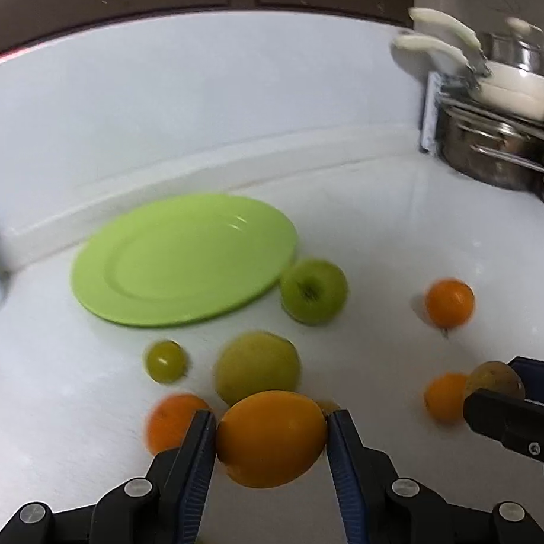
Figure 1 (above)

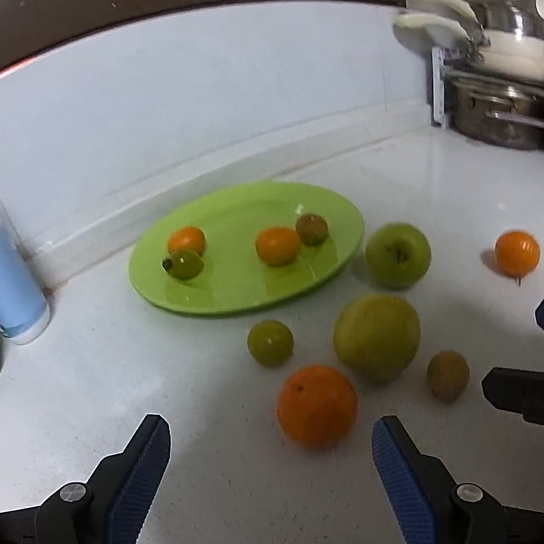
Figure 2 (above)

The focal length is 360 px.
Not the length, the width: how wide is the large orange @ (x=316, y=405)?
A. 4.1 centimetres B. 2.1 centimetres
A.
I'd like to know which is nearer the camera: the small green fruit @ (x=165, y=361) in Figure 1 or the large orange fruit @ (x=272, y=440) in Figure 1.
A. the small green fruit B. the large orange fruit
B.
